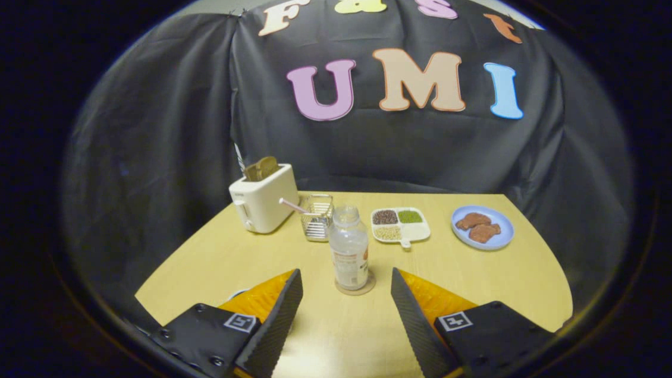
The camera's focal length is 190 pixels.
How far apart are the bottle at (349, 250) and the spot at (367, 138) in real space, point to point, in cm?
=> 60.2 cm
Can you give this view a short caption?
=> A robot gripper faces a tabletop set with food and a toaster before a black curtain with colorful letters.
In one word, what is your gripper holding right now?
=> Nothing
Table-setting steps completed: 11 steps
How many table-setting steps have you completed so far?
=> 11 steps
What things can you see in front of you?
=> I can see a toaster with bread in it, a small wire basket, a clear bottle, a divided dish of food, and a plate with brown pieces on it, all on a table.
